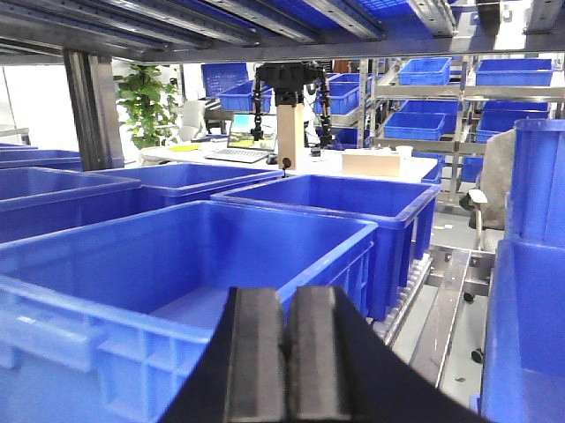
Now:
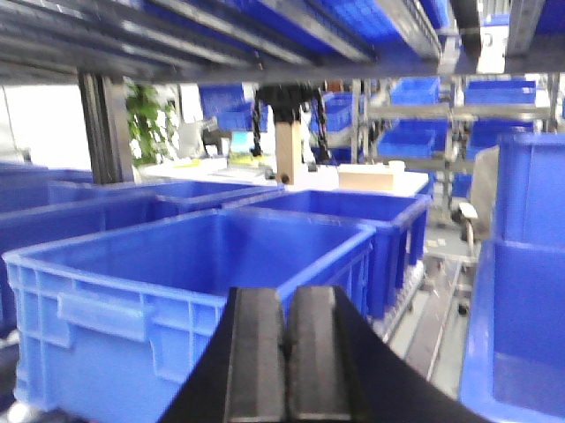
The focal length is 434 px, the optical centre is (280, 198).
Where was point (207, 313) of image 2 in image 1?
[160, 342]
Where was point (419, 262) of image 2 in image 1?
[426, 255]
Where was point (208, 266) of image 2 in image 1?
[195, 261]
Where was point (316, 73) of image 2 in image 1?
[318, 51]
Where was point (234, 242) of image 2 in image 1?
[223, 236]
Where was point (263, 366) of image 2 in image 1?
on the gripper
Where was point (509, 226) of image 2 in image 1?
[529, 223]
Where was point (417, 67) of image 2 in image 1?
[427, 44]
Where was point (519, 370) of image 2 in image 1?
[534, 385]
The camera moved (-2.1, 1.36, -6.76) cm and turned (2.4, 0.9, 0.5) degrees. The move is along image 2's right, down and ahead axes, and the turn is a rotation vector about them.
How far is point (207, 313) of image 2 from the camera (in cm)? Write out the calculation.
In image 1: (160, 342)
Lens distortion: small
Without the rotation = (160, 342) rotated by (-2.4, -0.9, -0.5) degrees = (152, 364)
Disparity in x = 152 - 207 = -55 px
Pixels from centre = 152 - 280 = -128 px
Depth = (focal length * move right - pixels from centre * move ahead) / disparity = (434 * (-2.1) - (-128) * (-6.76)) / (-55) = (-911.4 - 865.28) / (-55) = -1776.68 / (-55) = 32.3 cm
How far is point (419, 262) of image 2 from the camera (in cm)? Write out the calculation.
In image 1: (426, 255)
Lens distortion: small
Without the rotation = (426, 255) rotated by (-2.4, -0.9, -0.5) degrees = (420, 272)
Disparity in y = 272 - 262 = 10 px
Pixels from centre = 272 - 198 = 74 px
Depth = (focal length * move down - pixels from centre * move ahead) / disparity = (434 * 1.36 - 74 * (-6.76)) / 10 = (590.24 - (-500.24)) / 10 = 1090.48 / 10 = 109.0 cm
